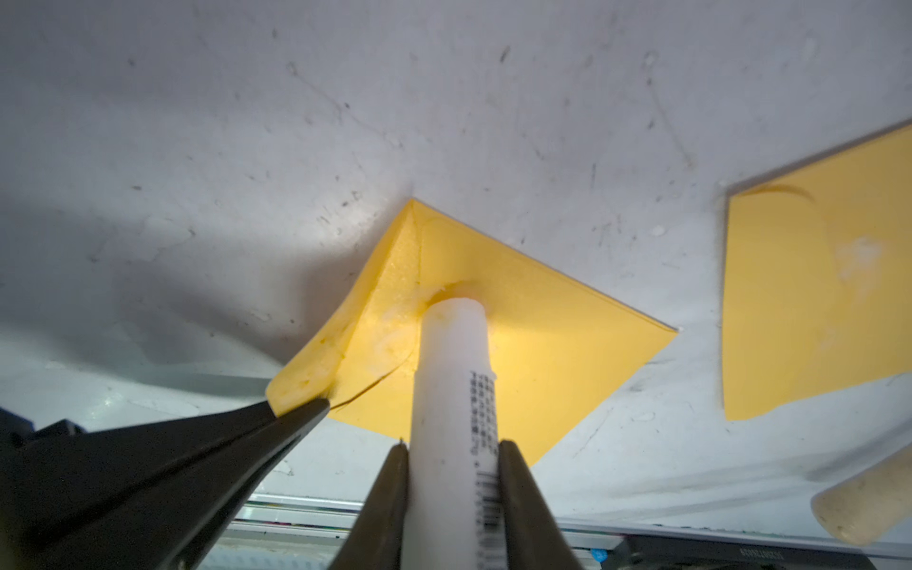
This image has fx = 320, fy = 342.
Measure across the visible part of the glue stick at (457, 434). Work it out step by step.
True span: about 2.3 cm
Opposite edges: (411, 434), (497, 434)
Span in the image = 497 - 411 = 86 px
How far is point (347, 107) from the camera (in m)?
0.082
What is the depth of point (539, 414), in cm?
15.2
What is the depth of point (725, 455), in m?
0.170
